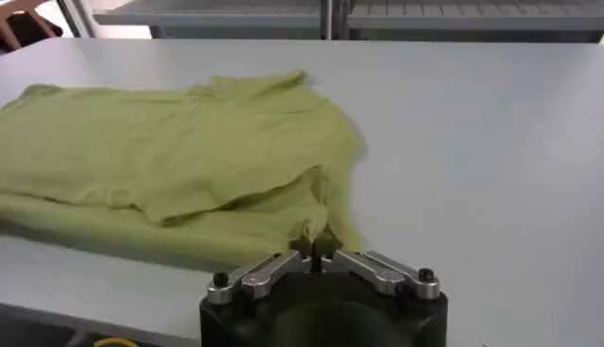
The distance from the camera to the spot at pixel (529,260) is 23.1 cm.
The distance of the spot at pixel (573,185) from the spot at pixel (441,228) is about 14.6 cm.
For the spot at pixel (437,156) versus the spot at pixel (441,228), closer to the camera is the spot at pixel (441,228).
